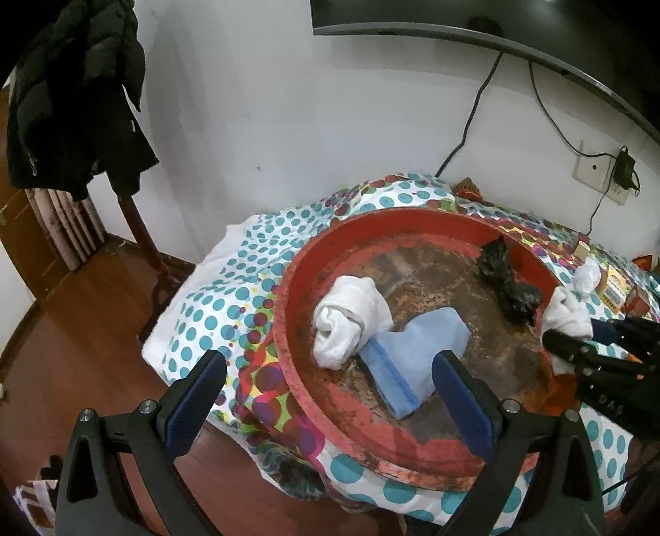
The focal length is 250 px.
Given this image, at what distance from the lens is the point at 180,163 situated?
2.340 feet

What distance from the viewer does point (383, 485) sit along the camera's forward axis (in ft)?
0.44

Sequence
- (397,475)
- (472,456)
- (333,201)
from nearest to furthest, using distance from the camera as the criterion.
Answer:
(397,475) → (472,456) → (333,201)

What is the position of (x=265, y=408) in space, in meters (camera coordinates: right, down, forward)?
(-0.052, 0.105, 0.184)

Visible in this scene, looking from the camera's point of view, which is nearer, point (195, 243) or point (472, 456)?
point (472, 456)

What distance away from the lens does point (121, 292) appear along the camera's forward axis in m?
1.18

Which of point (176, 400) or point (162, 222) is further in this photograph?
point (162, 222)

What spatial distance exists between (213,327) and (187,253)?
909 millimetres

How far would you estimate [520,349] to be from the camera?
198 mm

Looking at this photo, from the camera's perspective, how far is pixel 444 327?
0.18 m

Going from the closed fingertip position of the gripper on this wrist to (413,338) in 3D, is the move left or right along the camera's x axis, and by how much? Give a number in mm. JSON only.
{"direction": "right", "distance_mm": 65}

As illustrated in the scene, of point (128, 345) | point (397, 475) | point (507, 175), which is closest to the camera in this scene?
point (397, 475)

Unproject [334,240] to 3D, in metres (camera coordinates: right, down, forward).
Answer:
(0.006, -0.046, 0.297)

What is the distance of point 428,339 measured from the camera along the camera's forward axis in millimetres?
176

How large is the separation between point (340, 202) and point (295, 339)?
1.146 ft

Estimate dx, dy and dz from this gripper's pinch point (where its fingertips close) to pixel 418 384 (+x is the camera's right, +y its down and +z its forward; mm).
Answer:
(63, 39, 29)

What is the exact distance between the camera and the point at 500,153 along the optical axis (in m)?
0.35

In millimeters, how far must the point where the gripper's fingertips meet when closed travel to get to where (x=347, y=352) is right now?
55

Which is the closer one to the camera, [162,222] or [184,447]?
[184,447]

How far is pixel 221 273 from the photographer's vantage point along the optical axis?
53.3 cm

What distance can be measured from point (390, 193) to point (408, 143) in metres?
0.14

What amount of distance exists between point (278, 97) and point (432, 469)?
26.10 inches

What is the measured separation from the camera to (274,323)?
196mm

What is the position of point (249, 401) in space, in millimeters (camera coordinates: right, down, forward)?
(-67, 103, 190)

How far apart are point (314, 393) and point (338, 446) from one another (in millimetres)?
63

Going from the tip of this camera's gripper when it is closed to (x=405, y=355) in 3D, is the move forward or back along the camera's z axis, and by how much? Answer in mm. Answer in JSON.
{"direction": "forward", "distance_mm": 43}

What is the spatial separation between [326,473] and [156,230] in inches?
55.18
